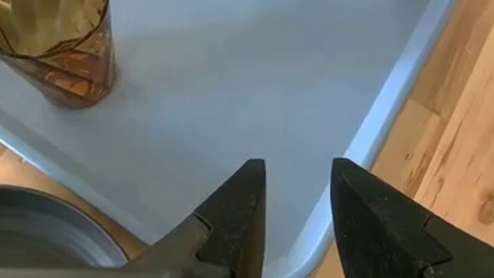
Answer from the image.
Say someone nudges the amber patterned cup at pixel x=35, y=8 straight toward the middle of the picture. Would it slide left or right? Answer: right
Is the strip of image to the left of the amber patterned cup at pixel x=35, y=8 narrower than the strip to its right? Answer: yes
